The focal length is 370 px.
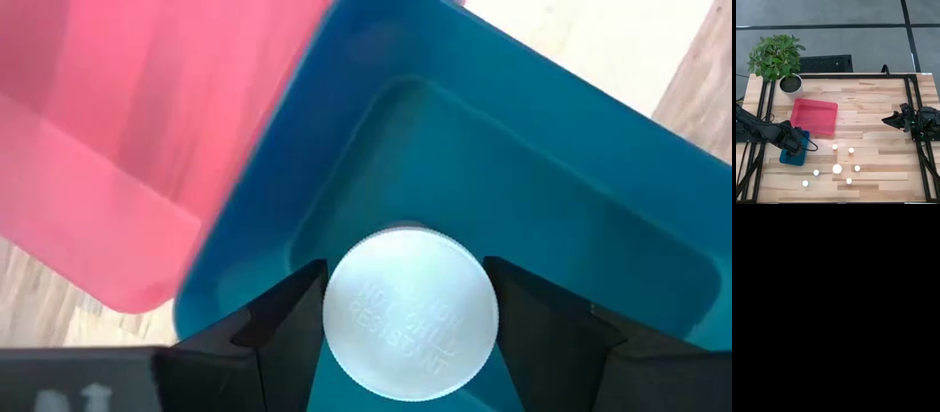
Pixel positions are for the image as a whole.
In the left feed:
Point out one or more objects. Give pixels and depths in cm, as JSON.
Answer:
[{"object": "blue bin", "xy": [550, 150], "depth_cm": 15.1}, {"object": "round white cap", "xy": [412, 315], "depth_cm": 8.9}]

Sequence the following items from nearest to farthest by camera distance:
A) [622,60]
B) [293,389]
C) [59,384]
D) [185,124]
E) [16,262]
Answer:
[59,384]
[293,389]
[622,60]
[185,124]
[16,262]

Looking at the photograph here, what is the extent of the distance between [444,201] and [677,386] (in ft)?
0.393

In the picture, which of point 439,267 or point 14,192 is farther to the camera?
point 14,192

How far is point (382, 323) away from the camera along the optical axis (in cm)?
9.0

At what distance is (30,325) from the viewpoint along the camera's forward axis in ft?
0.672

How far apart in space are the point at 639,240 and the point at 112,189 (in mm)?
242

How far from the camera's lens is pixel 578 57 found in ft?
0.479

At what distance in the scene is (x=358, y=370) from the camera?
0.092 meters

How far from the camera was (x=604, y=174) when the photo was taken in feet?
0.484

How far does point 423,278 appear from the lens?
0.088 metres

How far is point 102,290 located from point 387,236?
18.1 cm

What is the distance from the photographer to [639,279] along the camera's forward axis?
6.07 inches

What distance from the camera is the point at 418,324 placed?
8.9 centimetres

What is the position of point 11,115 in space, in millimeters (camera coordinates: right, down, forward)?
(-177, -46, 182)

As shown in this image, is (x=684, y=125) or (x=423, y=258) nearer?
(x=423, y=258)

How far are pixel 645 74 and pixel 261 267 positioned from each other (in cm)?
17.2

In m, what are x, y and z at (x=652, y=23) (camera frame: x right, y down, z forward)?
(0.109, -0.072, 0.141)
